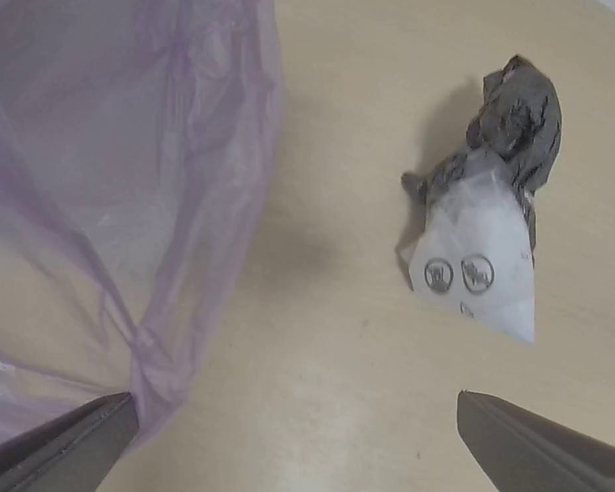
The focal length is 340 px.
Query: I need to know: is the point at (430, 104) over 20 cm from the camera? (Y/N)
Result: Y
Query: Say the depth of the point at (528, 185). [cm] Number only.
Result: 21.2
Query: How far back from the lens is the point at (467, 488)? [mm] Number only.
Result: 232
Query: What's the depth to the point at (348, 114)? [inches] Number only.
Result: 11.7
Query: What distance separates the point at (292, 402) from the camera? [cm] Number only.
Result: 24.2
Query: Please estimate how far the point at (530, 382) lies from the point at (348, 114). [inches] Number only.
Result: 11.2
